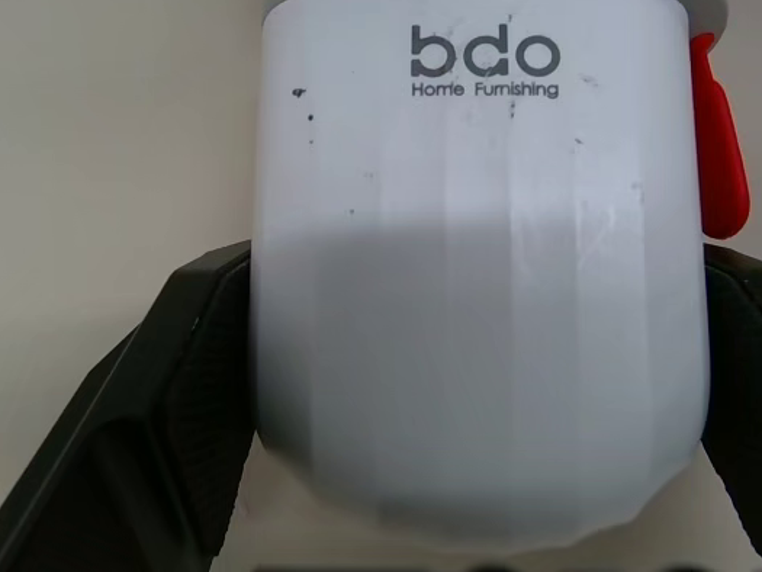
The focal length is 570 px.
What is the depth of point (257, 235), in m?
0.08
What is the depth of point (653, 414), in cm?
6.6
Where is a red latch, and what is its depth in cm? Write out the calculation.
Pixel: (717, 150)
Edge pixels: (713, 36), (727, 239)
Apparent size = √((727 − 713)² + (239 − 36)²) = 203 px
Physical size ≈ 3.1 cm
Depth = focal length × physical size / apparent size = 570 × 3.1 / 203 = 8.7 cm
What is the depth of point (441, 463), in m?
0.07
